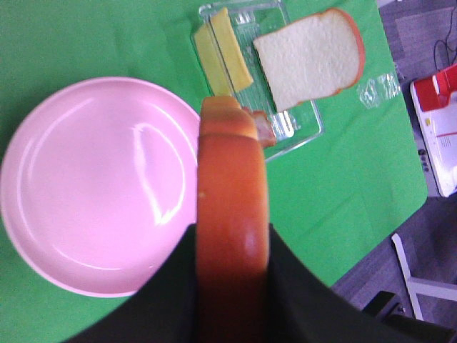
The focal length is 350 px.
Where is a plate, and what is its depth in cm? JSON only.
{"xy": [92, 186], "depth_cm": 33.7}
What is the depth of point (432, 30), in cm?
221.6
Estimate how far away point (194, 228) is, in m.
0.112
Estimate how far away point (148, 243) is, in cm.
36.2
